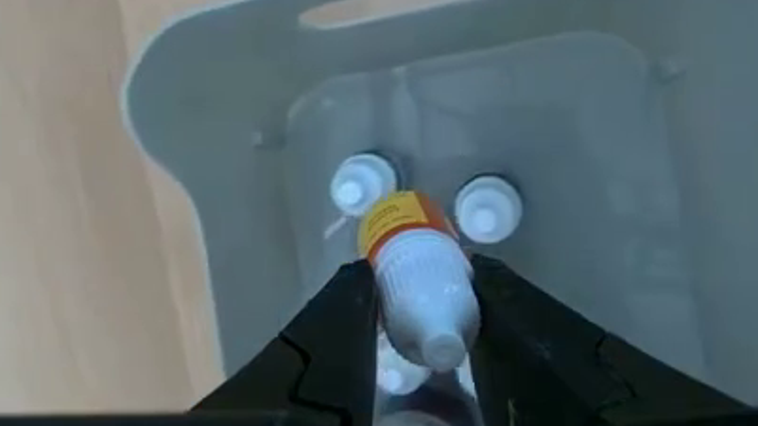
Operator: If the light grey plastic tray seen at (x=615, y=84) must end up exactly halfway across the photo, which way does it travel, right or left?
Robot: left
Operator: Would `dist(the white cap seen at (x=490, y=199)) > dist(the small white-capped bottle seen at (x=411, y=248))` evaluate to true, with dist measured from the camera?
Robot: yes
